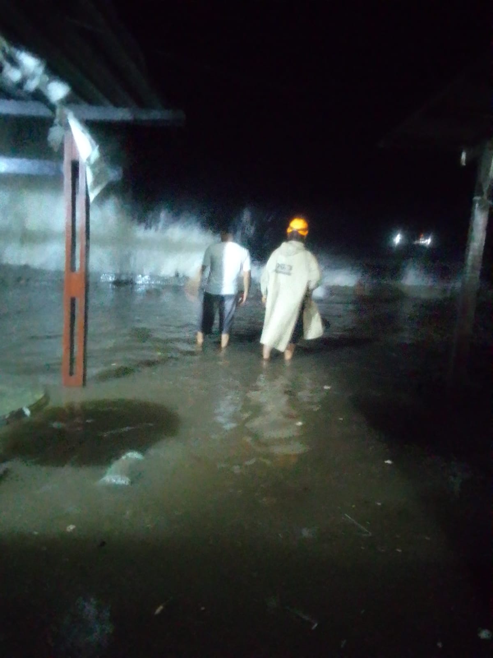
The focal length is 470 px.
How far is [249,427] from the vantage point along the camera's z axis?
4375mm

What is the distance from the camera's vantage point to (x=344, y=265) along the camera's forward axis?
17406 mm

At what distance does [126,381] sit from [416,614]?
3958mm

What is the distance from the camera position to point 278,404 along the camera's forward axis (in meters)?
5.04

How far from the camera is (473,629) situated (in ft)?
7.05

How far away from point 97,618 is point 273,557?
935 mm

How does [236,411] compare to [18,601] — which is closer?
[18,601]

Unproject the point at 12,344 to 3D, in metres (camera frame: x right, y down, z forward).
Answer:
(-3.35, 0.23, 6.74)

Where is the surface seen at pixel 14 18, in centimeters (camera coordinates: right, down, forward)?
(-193, -259, 392)

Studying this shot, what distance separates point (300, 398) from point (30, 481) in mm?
2964

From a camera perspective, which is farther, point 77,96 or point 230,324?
point 230,324

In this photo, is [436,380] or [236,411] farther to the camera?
[436,380]

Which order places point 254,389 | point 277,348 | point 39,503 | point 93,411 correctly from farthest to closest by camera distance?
point 277,348 > point 254,389 > point 93,411 > point 39,503

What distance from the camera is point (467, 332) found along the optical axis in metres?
5.55

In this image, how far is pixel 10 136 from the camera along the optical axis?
1105 centimetres

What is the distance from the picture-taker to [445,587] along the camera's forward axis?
7.88 feet

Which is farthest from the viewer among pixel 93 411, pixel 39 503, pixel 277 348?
pixel 277 348

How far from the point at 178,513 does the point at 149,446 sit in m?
0.99

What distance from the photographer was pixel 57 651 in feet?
6.32

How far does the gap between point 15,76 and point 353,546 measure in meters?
4.97

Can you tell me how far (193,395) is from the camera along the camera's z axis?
5168 millimetres

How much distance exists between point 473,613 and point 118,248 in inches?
558

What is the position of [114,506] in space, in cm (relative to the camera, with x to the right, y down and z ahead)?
(-82, 111, 294)
